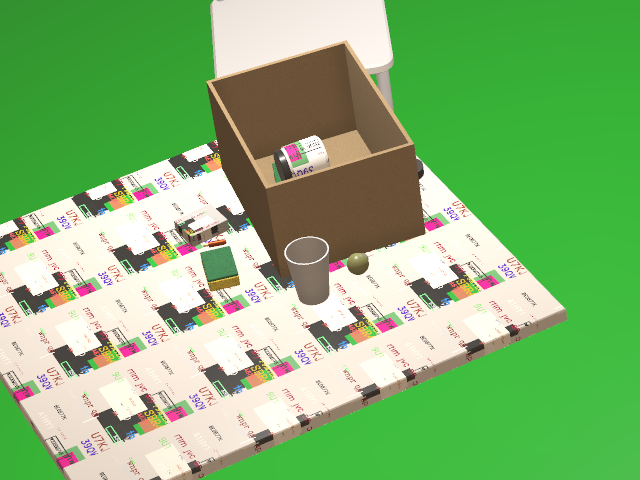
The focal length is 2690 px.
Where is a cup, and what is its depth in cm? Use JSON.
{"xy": [309, 269], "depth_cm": 507.7}
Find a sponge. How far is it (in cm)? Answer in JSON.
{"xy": [220, 268], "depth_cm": 522.1}
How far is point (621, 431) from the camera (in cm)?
609.6
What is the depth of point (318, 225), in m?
5.177
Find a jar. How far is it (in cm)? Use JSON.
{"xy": [301, 158], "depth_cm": 533.8}
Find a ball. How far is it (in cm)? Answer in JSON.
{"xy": [357, 263], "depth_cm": 517.2}
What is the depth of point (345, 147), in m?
5.530
